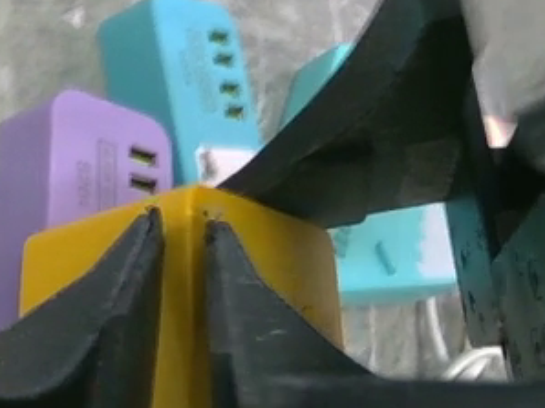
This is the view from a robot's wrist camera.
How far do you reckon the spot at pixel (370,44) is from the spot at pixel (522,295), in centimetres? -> About 5.4 centimetres.
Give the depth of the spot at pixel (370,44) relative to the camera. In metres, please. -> About 0.141 metres.
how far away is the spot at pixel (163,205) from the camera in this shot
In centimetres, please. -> About 15.4 centimetres.
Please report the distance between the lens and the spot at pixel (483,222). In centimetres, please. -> About 15.5 centimetres.
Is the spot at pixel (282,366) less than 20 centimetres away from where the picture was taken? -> Yes.
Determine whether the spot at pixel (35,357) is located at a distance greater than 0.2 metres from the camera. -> No.
